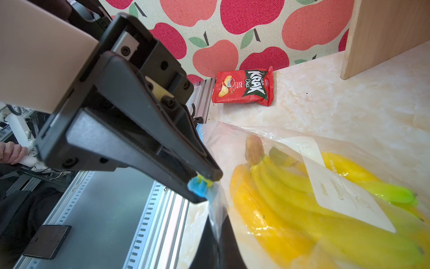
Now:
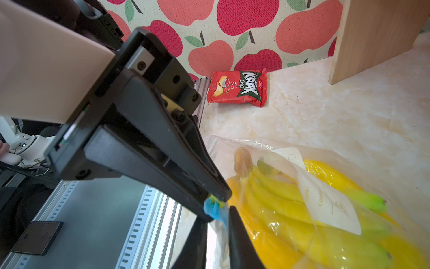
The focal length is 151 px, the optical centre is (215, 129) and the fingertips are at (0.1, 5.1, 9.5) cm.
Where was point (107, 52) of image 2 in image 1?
[89, 38]
